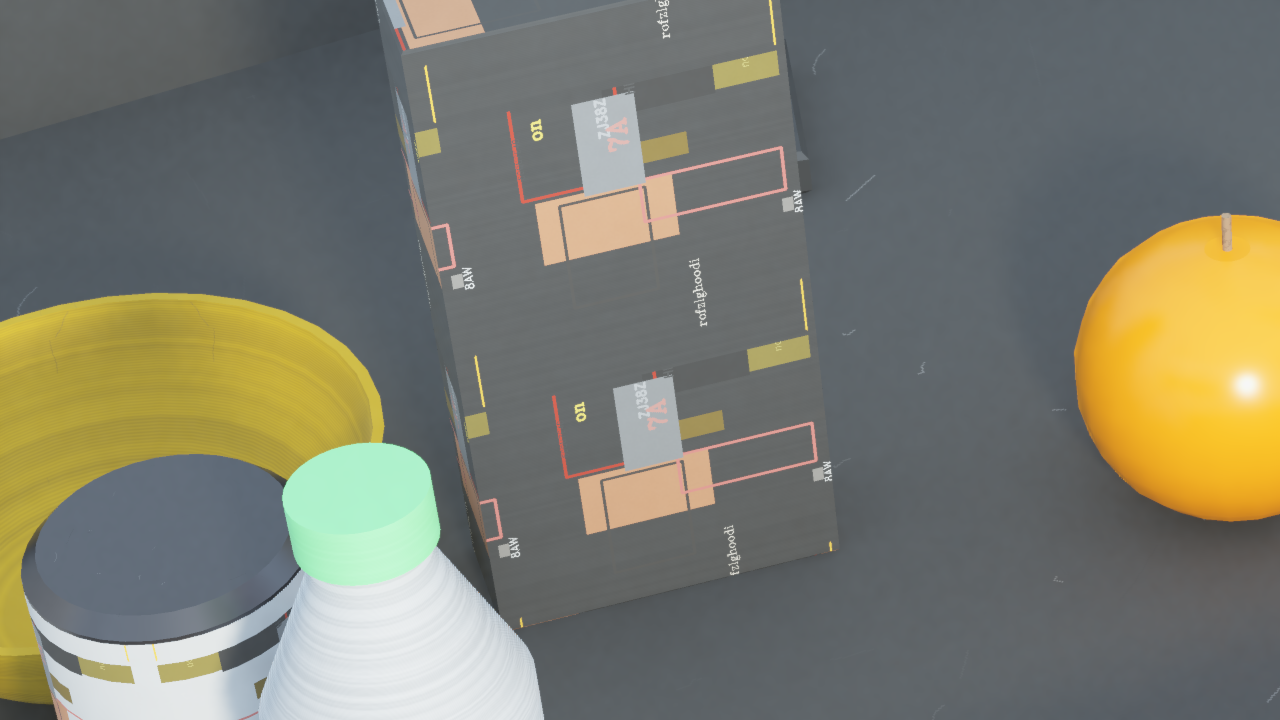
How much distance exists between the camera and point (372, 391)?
1.020 meters

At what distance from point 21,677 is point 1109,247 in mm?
353

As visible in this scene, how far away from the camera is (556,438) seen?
978 millimetres

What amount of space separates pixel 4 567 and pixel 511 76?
23.1cm

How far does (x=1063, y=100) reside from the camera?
118.9 cm

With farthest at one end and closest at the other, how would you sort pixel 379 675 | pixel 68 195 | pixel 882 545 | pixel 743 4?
pixel 68 195
pixel 882 545
pixel 743 4
pixel 379 675

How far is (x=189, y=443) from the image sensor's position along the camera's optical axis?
42.08 inches

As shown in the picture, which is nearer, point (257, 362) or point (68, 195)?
point (257, 362)

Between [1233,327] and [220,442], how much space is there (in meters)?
0.285

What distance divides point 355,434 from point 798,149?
19.7cm

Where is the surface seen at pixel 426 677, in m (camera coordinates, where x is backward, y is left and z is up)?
(-0.774, 0.043, -0.064)

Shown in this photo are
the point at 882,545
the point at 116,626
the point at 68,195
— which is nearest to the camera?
the point at 116,626

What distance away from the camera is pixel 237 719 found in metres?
0.849

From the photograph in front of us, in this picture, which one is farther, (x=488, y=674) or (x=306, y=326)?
(x=306, y=326)

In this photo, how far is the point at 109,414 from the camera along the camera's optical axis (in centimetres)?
107.3

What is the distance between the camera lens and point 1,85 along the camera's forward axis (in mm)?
1234

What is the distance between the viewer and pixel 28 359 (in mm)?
1070

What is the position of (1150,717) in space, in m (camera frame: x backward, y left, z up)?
(-0.952, -0.126, -0.089)

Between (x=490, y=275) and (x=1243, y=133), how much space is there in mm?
312

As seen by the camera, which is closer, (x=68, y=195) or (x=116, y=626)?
(x=116, y=626)

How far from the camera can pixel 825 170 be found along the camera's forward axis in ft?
3.846

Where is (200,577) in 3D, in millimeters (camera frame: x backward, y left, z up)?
(-842, 96, -48)

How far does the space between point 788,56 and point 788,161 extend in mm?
260
